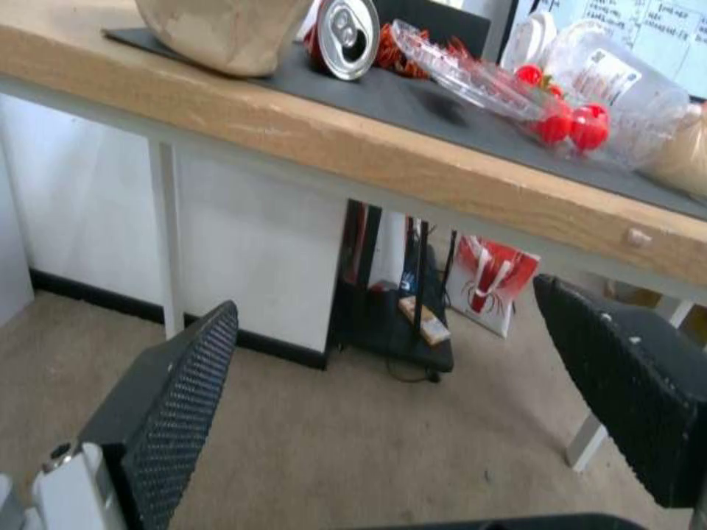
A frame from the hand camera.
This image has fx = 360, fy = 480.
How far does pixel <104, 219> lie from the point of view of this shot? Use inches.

37

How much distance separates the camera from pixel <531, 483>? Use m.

0.96

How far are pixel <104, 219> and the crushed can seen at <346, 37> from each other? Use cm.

95

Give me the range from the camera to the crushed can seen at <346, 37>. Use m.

0.28

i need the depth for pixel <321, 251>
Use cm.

93

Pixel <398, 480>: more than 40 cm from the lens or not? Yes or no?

Yes

